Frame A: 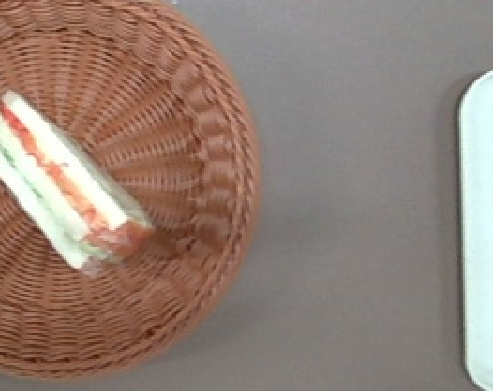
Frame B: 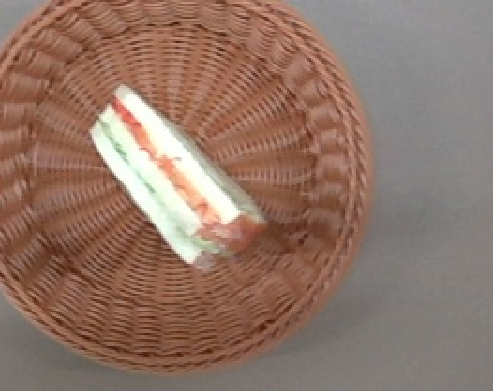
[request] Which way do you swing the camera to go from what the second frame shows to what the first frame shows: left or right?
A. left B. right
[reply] B.
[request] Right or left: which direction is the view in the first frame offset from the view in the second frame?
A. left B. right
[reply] B.
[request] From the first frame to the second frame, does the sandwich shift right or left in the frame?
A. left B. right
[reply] B.
